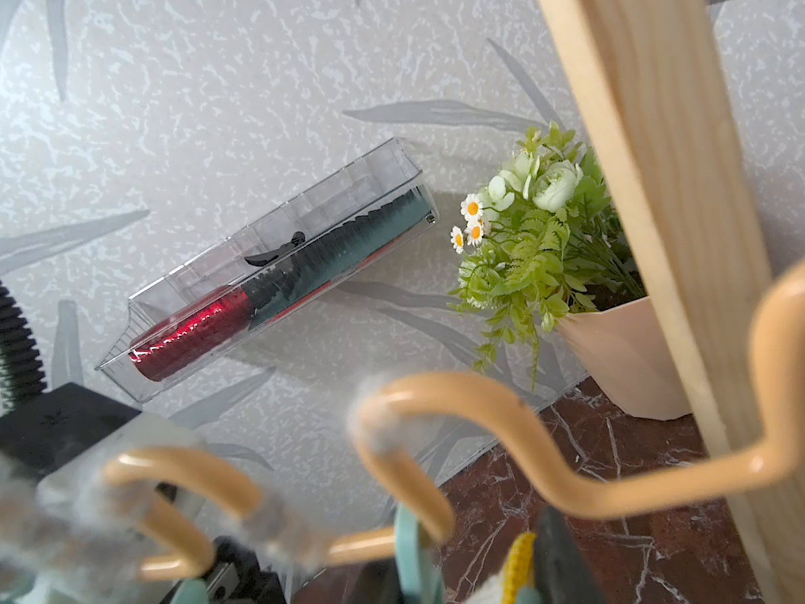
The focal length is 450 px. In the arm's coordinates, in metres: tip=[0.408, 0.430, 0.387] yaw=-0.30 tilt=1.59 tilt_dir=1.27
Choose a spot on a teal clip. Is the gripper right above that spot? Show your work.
Teal clip: at (420, 587)
Where the gripper would land: (473, 525)
Offset right in the picture ≈ -0.003 m
Offset up in the picture ≈ -0.019 m
Picture right, in the arm's axes = (cos(yaw), sin(yaw)) = (cos(-0.30), sin(-0.30)) = (0.955, -0.296)
Picture up, in the arm's axes = (-sin(yaw), cos(yaw)) = (0.296, 0.955)
Move = offset right * picture right + offset up * picture up = -0.003 * (0.955, -0.296) + (-0.019) * (0.296, 0.955) = (-0.008, -0.017) m
Goal = tip + move = (0.408, 0.430) + (-0.008, -0.017) = (0.400, 0.413) m
Distance to move = sqrt((-0.008)^2 + (-0.017)^2) = 0.019 m
Lined up (within 0.02 m)? 0.019 < 0.02, so yes
